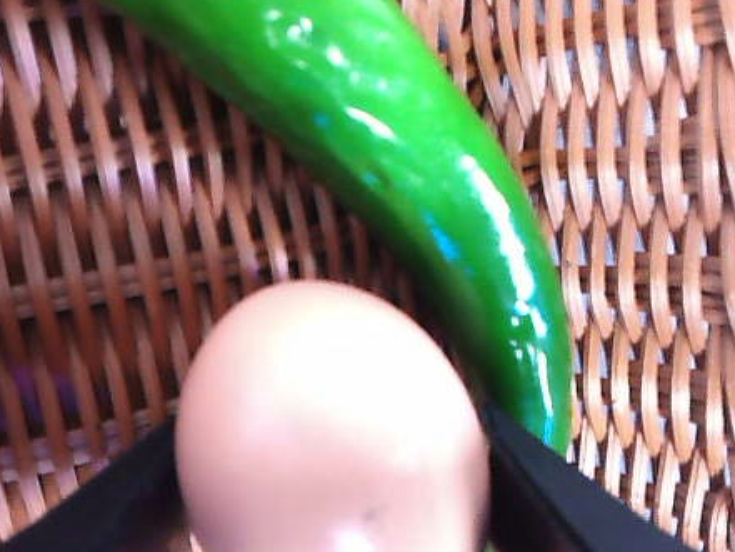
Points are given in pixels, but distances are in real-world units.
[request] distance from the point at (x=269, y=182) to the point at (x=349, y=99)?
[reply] 3.4 centimetres.
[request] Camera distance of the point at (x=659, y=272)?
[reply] 12.7 centimetres.
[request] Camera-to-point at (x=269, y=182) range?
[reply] 12.6 centimetres.
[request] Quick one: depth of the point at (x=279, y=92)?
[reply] 9.7 centimetres.
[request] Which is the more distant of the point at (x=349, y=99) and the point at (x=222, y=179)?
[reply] The point at (x=222, y=179).
